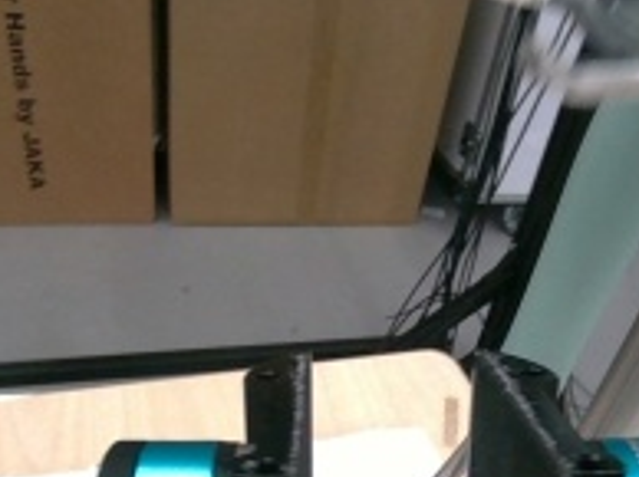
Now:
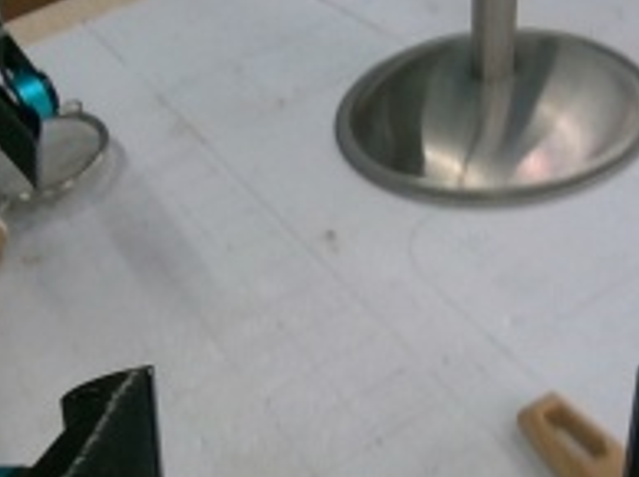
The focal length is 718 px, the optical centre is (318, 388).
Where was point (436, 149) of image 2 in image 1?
out of view
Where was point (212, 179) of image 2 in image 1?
out of view
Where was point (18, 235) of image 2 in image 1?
out of view
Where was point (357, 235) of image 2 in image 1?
out of view
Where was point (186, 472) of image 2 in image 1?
out of view
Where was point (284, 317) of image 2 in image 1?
out of view
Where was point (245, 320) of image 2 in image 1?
out of view
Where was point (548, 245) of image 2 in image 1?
out of view
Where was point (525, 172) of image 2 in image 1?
out of view
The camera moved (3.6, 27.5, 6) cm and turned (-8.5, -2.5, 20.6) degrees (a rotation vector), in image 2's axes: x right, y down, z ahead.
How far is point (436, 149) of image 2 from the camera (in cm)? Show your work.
Match in image 1: out of view, so can't triangulate
Estimated depth ≈ 32.0 cm
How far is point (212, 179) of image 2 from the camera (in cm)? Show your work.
Match in image 1: out of view, so can't triangulate
Estimated depth ≈ 33.8 cm
